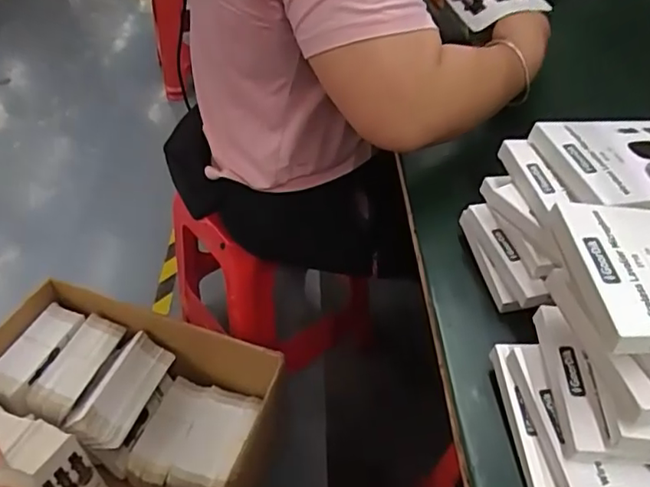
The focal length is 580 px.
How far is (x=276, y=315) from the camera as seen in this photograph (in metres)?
1.437

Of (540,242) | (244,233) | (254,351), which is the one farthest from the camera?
(254,351)

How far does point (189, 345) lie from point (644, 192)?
876 millimetres

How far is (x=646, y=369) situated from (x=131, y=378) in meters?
0.928

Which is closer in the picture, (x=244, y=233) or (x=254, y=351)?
(x=244, y=233)

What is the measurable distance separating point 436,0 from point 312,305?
0.776 m

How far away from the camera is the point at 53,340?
112.1cm

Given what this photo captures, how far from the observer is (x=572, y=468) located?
366 millimetres

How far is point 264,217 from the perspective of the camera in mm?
877

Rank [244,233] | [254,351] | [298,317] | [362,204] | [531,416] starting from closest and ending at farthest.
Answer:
[531,416], [362,204], [244,233], [254,351], [298,317]

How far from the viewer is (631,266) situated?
33.4 cm

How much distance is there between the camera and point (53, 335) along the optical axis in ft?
3.692

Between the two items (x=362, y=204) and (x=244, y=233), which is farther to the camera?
(x=244, y=233)

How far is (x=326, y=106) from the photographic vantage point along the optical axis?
2.370 ft

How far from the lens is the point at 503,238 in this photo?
50.2 centimetres

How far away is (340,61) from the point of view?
549 mm

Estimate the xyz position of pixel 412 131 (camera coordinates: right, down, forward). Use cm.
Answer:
(8.1, -10.8, 55.8)

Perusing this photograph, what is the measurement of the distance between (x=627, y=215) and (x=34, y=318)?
111.2 cm

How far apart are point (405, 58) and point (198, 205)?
502 mm

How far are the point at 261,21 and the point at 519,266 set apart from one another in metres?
0.381

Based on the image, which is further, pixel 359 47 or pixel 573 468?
pixel 359 47

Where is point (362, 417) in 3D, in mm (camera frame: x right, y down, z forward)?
(87, 431, 1462)

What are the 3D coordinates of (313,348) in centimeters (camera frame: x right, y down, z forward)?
(-2.9, 20.9, 116.1)
